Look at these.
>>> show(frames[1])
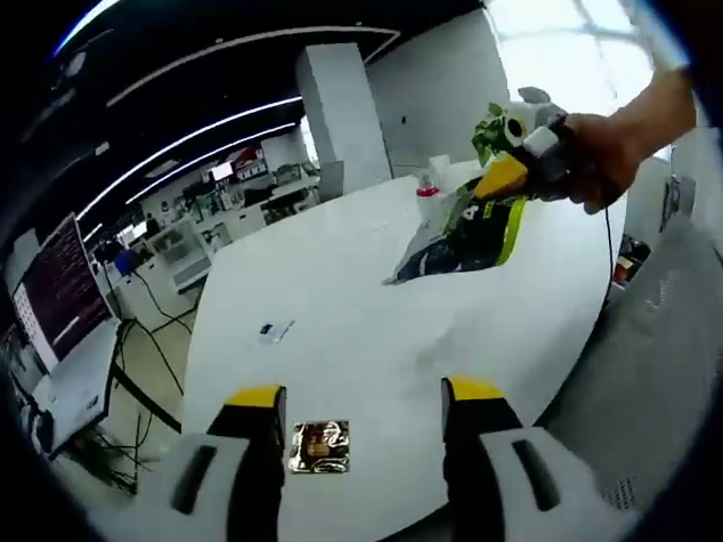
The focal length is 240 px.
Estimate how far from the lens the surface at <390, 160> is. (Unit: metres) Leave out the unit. 3.735
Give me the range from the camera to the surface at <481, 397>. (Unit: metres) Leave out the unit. 0.084
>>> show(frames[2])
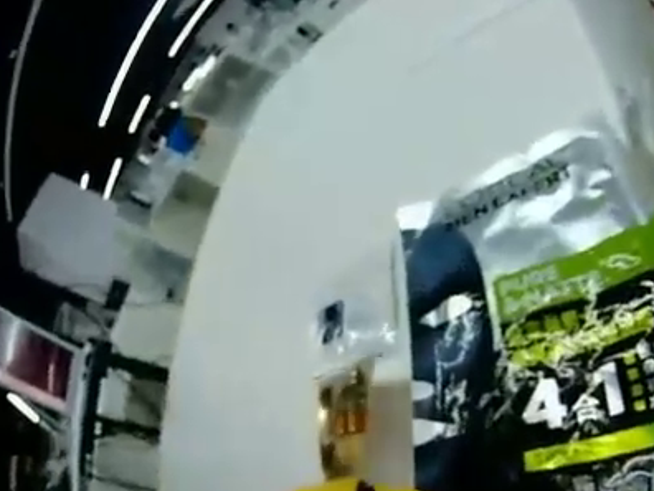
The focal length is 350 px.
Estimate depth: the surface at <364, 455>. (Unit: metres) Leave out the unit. 0.133
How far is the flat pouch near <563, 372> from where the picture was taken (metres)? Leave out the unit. 0.086
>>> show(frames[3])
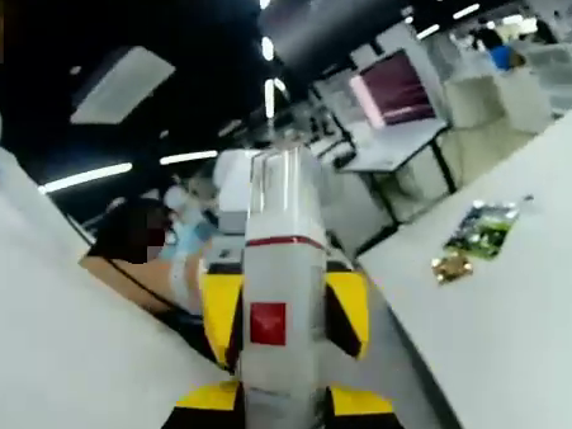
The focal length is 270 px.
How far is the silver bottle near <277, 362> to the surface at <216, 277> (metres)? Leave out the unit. 0.048
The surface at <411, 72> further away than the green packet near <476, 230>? Yep.
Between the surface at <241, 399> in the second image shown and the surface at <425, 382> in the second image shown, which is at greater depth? surface at <241, 399> in the second image shown
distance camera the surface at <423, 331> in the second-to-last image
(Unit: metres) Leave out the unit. 0.142
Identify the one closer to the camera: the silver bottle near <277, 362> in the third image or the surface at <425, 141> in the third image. silver bottle near <277, 362> in the third image
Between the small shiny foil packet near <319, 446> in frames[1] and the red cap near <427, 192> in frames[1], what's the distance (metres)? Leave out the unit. 0.426
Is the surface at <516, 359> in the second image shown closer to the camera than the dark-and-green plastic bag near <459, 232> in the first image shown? Yep.
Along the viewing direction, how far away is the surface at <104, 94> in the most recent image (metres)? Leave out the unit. 1.884
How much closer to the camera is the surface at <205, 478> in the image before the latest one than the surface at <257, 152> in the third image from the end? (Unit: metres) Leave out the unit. 4.310
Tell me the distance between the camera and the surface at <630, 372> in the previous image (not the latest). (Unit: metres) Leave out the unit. 0.069
